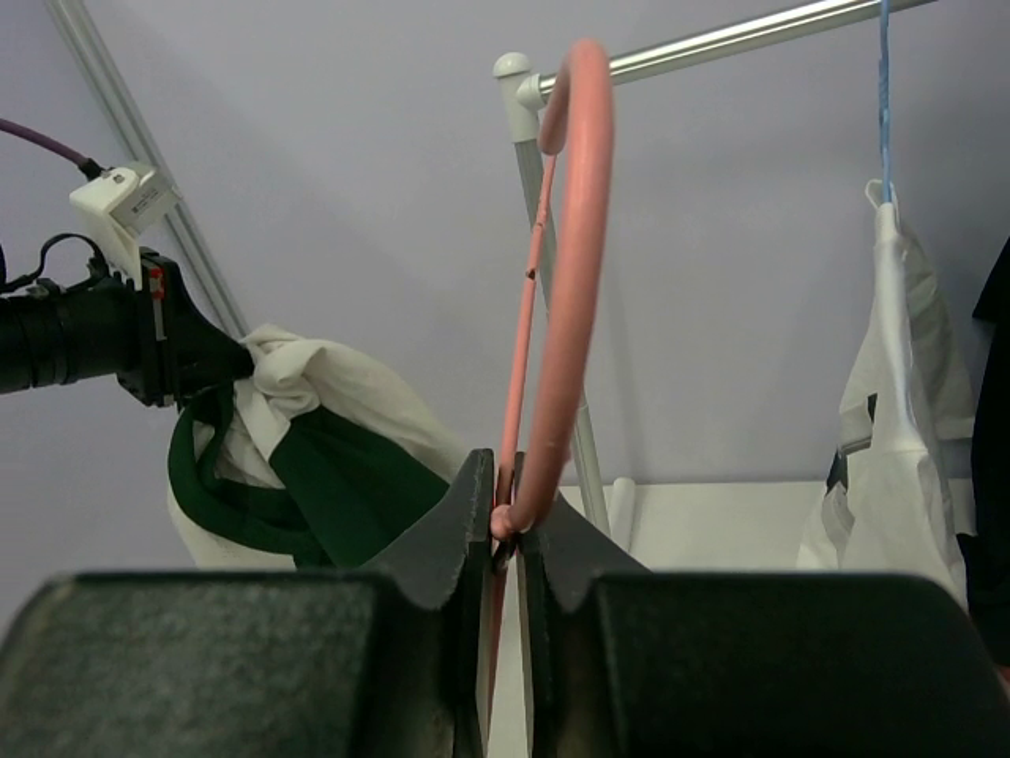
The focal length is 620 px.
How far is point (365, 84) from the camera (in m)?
0.726
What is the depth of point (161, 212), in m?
0.388
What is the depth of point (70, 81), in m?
0.808
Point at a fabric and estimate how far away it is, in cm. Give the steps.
Pixel: (306, 465)
Edges: (191, 552), (394, 374)
Size in pixels = sqrt((394 - 191)^2 + (552 - 374)^2) = 270 px
Physical size ≈ 20.7 cm
Depth = focal length * physical size / size in pixels = 620 * 20.7 / 270 = 47.5 cm
